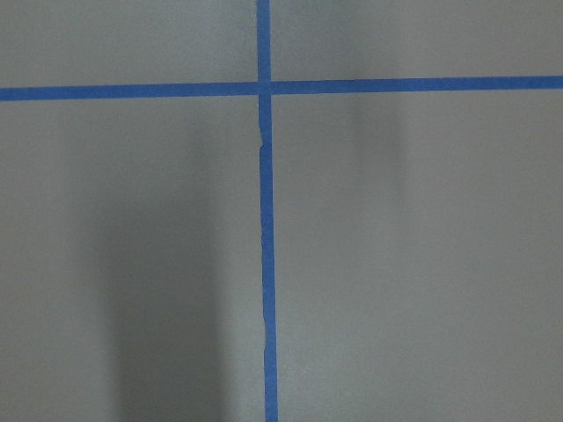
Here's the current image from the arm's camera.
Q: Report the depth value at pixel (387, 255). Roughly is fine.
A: 323 mm
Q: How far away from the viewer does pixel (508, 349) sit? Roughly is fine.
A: 328 mm
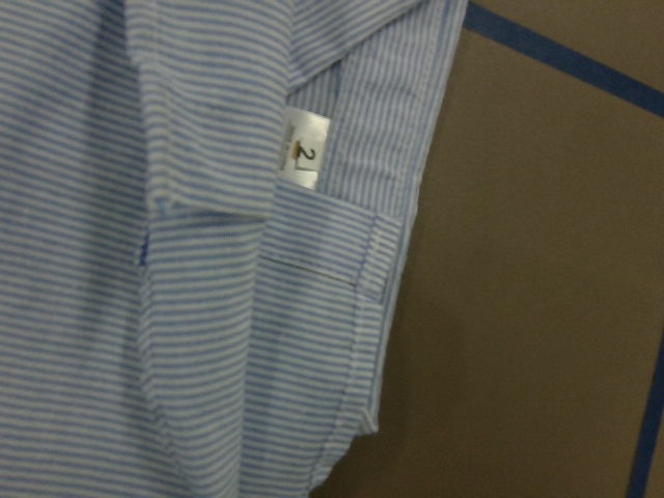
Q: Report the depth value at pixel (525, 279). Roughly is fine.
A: 182 mm
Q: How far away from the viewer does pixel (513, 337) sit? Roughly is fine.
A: 180 mm
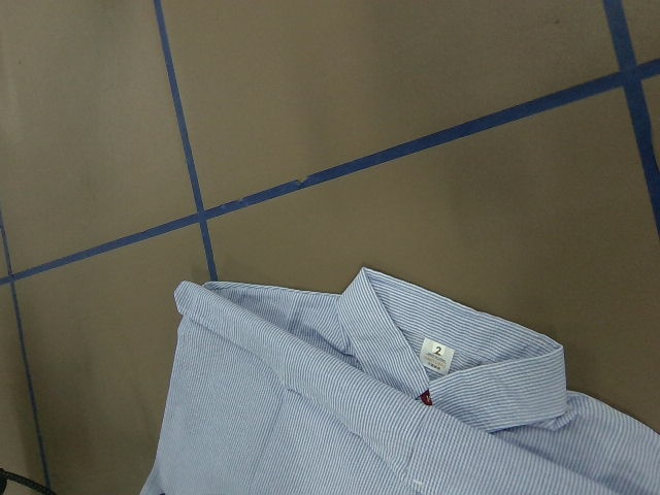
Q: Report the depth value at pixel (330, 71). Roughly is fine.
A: 413 mm
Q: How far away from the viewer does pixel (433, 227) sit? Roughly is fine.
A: 378 mm
